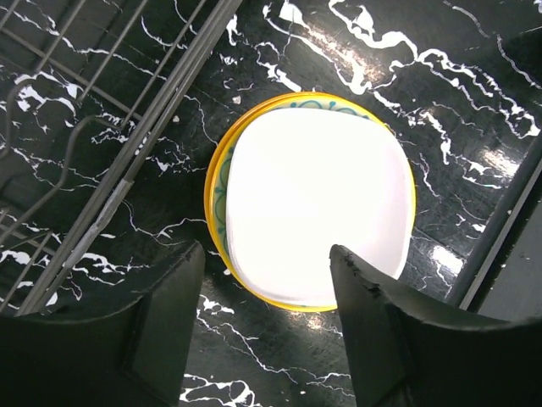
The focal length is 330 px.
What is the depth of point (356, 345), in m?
0.101
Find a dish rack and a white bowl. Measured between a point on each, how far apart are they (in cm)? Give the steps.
Dish rack: pixel (117, 181), depth ≈ 24.6 cm
White bowl: pixel (320, 180), depth ≈ 17.4 cm
Gap in the image plane ≈ 14.2 cm
Depth gap = 24.6 − 17.4 = 7.2 cm
Total distance = √(gap in the image plane² + depth gap²) = √(14.2² + 7.2²) = 15.9 cm
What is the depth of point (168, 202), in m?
0.255
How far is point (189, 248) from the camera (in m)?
0.130
